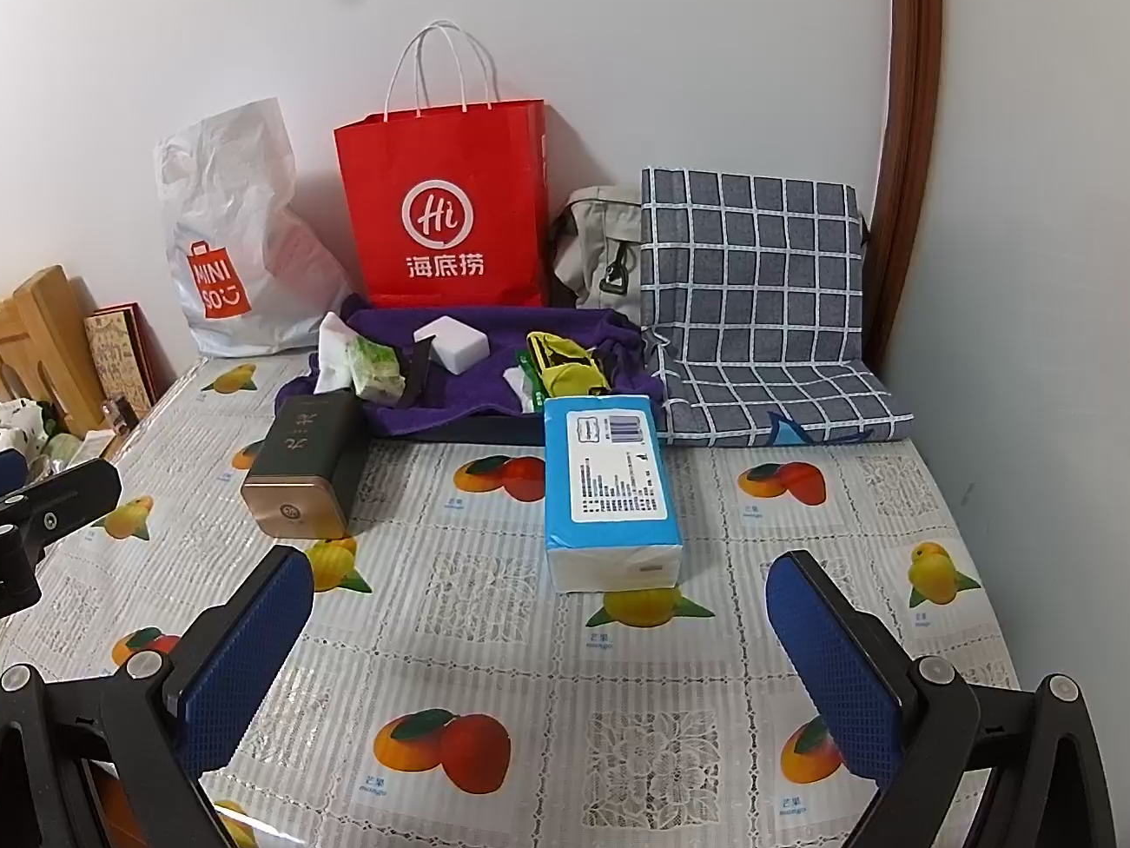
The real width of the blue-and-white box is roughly 8.5 centimetres.
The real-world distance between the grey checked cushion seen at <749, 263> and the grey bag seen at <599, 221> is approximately 17.6 centimetres.
